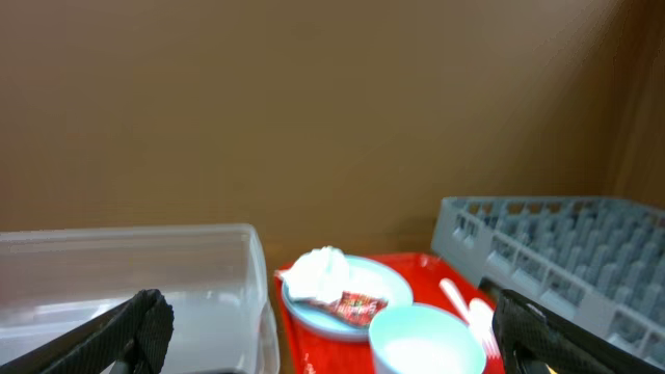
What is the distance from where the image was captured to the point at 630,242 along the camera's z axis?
670 mm

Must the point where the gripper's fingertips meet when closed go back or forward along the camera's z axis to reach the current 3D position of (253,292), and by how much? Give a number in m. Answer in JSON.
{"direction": "forward", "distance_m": 0.302}

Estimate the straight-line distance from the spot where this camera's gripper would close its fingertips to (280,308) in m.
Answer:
0.392

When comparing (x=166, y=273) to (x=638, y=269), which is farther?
(x=638, y=269)

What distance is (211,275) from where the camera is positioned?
466 millimetres

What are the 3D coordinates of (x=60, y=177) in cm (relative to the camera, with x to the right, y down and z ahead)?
(-42.2, -1.7, 51.6)

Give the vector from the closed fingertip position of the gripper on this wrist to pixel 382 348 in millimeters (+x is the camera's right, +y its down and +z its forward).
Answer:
(57, 148, 286)

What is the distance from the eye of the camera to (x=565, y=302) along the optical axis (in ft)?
1.362

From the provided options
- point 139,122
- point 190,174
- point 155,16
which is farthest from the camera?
point 190,174

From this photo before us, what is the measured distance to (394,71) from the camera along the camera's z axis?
634mm

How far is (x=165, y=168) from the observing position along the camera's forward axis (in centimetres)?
56.0

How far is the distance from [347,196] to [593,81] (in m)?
0.657

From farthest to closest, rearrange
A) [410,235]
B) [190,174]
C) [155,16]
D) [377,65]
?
[410,235]
[377,65]
[190,174]
[155,16]

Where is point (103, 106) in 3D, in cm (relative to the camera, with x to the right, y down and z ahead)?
(-34.9, -12.4, 50.7)

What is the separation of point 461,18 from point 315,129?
0.356 metres

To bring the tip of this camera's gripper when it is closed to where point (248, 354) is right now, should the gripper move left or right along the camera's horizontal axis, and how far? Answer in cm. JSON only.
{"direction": "left", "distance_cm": 9.3}

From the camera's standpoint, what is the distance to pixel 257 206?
62.7cm

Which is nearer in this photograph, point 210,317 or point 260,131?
point 210,317

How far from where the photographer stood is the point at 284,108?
593mm

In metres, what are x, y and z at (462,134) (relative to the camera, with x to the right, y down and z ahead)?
(0.278, -0.116, 0.722)

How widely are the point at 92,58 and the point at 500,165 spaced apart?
0.805 meters

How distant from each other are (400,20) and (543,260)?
1.511 ft

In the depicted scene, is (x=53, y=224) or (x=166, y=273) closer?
(x=166, y=273)

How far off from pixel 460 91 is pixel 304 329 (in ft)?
1.803

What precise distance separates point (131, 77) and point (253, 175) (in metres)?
0.239

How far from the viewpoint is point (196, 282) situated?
18.27 inches

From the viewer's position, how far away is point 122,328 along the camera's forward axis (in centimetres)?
7.4
